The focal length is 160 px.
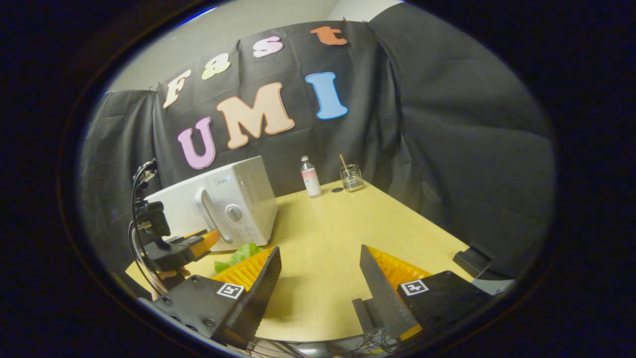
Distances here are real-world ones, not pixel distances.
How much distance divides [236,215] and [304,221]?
21.5cm

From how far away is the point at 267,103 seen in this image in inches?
26.34

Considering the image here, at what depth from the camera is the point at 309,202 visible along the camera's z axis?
0.63 metres

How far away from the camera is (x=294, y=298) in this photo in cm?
19.3

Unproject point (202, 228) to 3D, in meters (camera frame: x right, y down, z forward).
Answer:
(-0.322, 0.141, 0.336)

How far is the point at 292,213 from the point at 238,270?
1.573ft

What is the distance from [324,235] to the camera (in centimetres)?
37.9

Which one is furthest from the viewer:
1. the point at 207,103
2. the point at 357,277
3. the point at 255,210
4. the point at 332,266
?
the point at 207,103

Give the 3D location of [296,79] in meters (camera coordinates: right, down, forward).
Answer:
(-0.117, -0.599, 0.645)

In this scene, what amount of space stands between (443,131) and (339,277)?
2.557 feet

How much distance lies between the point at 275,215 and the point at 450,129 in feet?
2.81

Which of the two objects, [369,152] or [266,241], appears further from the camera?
[369,152]

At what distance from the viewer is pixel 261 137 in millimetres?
722

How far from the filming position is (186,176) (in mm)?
731

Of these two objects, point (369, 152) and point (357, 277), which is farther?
point (369, 152)

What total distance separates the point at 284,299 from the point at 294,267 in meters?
0.09

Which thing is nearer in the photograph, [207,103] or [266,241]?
[266,241]

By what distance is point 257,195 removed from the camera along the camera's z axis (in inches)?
16.19

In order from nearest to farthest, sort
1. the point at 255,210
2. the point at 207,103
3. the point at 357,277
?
the point at 357,277 → the point at 255,210 → the point at 207,103

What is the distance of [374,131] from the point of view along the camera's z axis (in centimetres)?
75.8

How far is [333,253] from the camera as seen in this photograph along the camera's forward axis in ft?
0.98

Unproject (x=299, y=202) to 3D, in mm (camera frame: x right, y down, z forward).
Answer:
(-86, 91, 664)

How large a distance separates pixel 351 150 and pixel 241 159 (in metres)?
0.56
